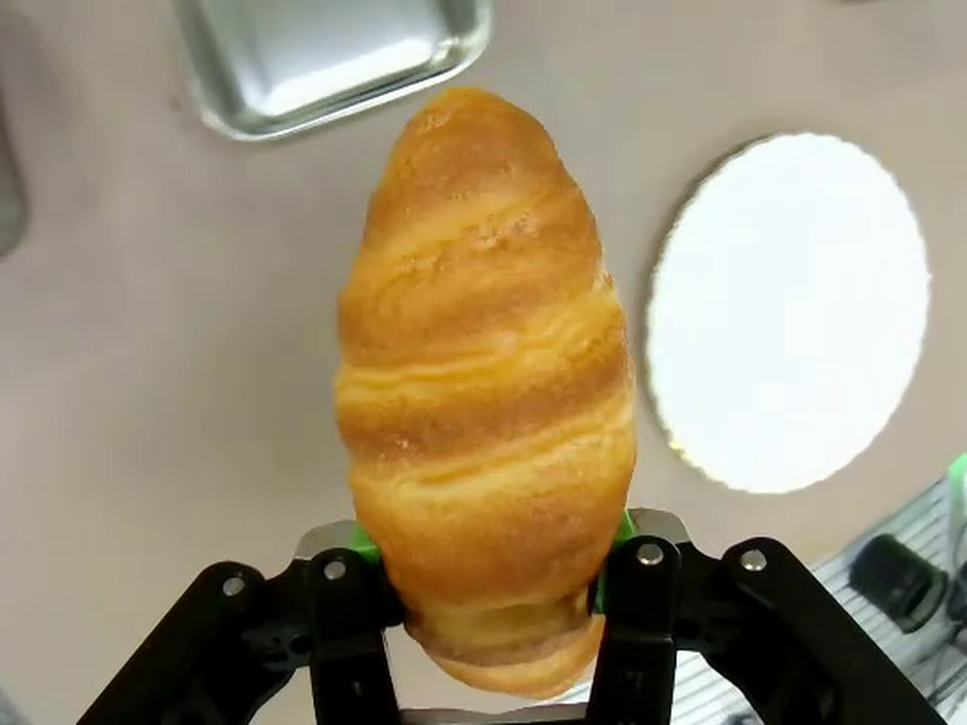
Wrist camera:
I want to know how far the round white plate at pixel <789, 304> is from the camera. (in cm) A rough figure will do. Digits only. 35
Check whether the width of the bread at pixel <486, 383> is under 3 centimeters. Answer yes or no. No.
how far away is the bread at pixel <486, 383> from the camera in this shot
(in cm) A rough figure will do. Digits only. 10
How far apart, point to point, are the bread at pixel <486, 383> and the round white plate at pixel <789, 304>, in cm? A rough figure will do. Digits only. 32
